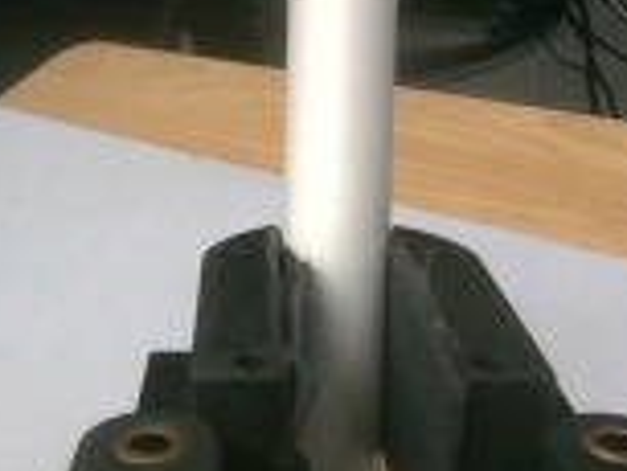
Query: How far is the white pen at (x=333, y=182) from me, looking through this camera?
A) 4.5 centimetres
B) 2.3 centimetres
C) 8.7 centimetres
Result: C)
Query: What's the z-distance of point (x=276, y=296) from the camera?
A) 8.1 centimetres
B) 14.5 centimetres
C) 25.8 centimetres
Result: A)
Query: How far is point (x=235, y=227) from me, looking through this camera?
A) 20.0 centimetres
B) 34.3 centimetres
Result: B)
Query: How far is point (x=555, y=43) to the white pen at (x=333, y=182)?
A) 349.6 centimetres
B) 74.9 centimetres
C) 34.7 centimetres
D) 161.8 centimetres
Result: D)
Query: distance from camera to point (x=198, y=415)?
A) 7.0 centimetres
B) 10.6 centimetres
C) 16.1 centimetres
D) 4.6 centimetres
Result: A)
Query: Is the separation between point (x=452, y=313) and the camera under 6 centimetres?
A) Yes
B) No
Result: B)
